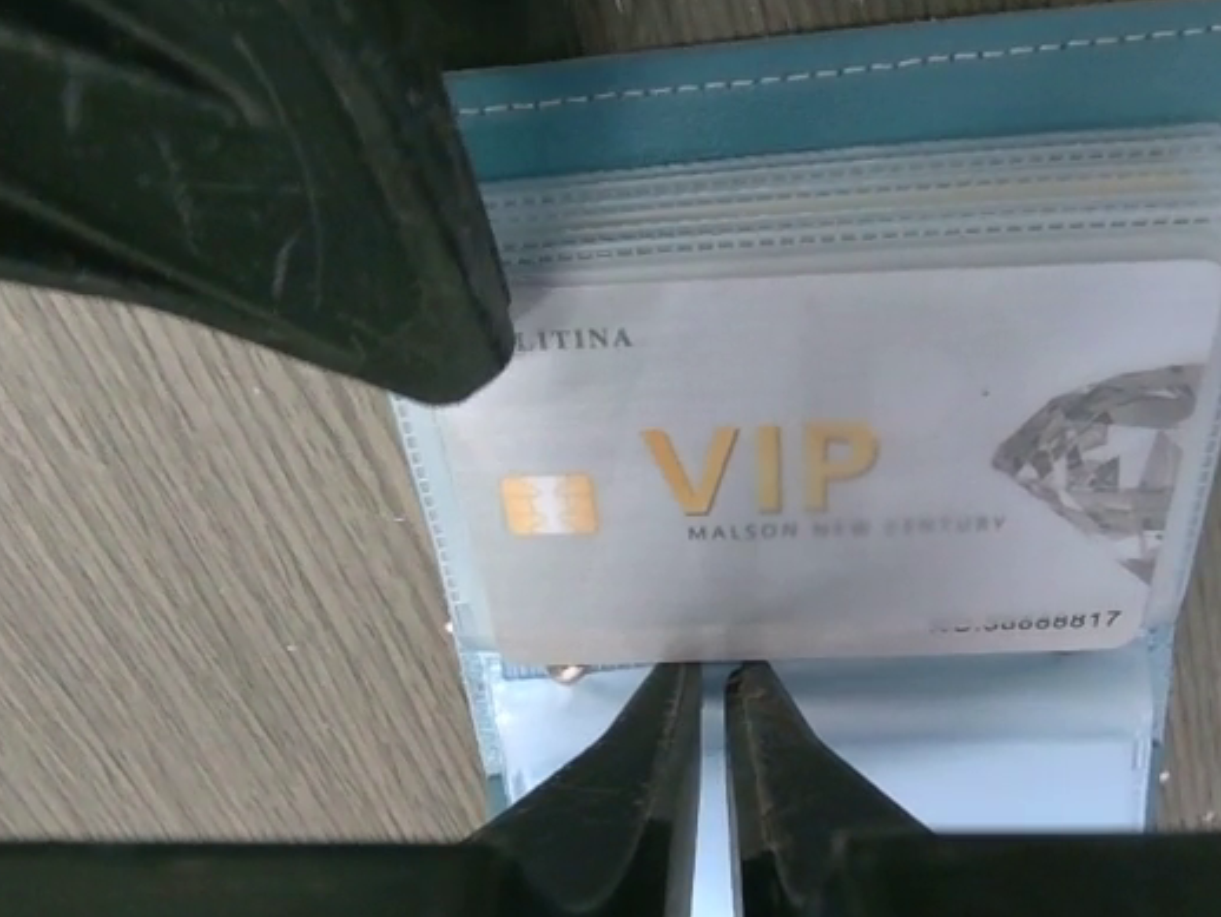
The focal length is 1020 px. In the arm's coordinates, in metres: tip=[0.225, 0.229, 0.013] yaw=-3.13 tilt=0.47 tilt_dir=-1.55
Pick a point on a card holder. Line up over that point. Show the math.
Card holder: at (849, 93)
Where the gripper would land: (707, 661)
Error right in the image ≈ 0.017 m
Error up in the image ≈ 0.078 m
Image right, in the arm's axes = (cos(yaw), sin(yaw)) = (cos(-3.13), sin(-3.13)) = (-1.000, -0.012)
Image up, in the arm's axes = (-sin(yaw), cos(yaw)) = (0.012, -1.000)
Move = error right × image right + error up × image up = 0.017 × (-1.000, -0.012) + 0.078 × (0.012, -1.000) = (-0.016, -0.078) m
Goal = tip + move = (0.225, 0.229) + (-0.016, -0.078) = (0.209, 0.151) m
Length of the move = √((-0.016)² + (-0.078)²) = 0.080 m
Lined up before the move (within 0.02 m)? 0.080 ≥ 0.02, so no
